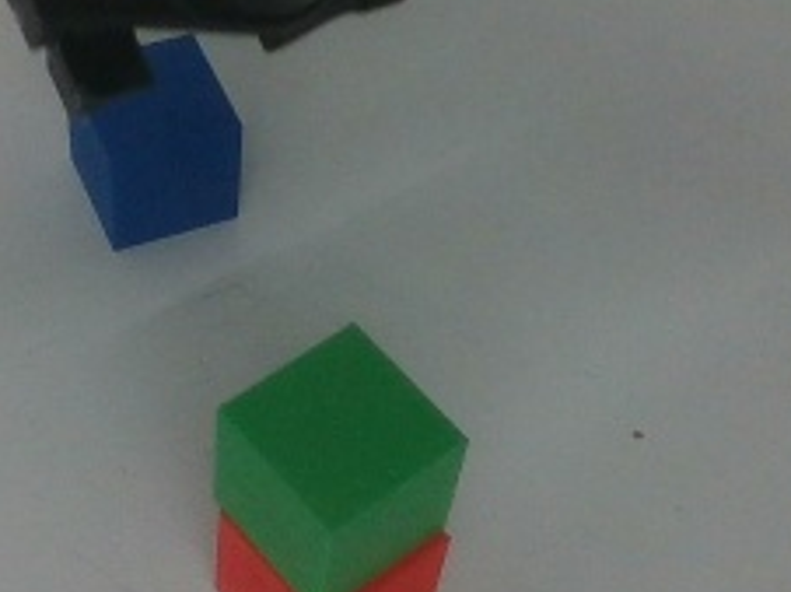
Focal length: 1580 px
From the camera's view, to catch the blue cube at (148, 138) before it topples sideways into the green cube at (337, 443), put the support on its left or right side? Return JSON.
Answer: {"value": "right"}
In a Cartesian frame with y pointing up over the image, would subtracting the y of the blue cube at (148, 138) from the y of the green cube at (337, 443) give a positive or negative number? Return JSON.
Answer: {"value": "negative"}
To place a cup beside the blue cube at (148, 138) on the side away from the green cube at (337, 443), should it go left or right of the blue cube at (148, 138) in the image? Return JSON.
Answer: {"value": "left"}
